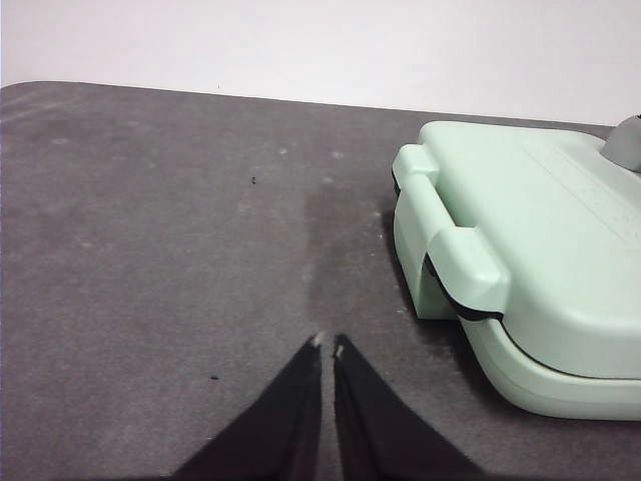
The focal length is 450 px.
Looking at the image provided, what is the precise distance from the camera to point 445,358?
280mm

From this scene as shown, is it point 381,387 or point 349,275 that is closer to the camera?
point 381,387

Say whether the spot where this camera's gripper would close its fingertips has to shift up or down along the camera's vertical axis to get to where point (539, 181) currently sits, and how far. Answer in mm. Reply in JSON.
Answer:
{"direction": "up", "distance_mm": 68}

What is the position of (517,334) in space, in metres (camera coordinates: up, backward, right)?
(-0.044, -0.215, 0.089)

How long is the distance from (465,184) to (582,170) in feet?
0.309

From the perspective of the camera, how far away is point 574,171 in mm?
318

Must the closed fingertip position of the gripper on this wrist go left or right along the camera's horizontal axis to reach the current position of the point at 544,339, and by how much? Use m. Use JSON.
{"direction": "right", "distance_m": 0.095}

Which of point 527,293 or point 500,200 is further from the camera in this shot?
point 500,200

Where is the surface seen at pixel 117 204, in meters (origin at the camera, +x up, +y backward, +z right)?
(0.031, -0.388, -0.178)

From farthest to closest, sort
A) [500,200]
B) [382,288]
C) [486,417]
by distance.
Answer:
[382,288] → [500,200] → [486,417]

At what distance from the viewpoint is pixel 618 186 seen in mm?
302

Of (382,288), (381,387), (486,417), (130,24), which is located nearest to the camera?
(381,387)

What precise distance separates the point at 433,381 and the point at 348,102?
1.740ft

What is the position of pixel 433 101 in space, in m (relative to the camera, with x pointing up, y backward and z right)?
(0.217, -0.711, 0.164)

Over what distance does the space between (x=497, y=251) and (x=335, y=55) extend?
51.4 cm

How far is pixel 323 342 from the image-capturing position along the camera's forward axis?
282 millimetres

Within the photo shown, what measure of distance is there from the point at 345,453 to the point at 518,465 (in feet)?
0.515

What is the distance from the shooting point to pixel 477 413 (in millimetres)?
248

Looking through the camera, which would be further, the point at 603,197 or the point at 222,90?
the point at 222,90

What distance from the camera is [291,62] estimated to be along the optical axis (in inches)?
26.19

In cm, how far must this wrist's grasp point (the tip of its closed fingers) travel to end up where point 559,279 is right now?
13.9

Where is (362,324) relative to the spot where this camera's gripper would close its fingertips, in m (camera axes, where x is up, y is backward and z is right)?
(-0.025, -0.175, 0.021)

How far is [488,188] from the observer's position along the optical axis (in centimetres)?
28.3

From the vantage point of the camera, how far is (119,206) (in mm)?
387

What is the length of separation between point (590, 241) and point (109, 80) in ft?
2.175

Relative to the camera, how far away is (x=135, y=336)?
269 mm

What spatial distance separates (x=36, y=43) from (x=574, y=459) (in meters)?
0.764
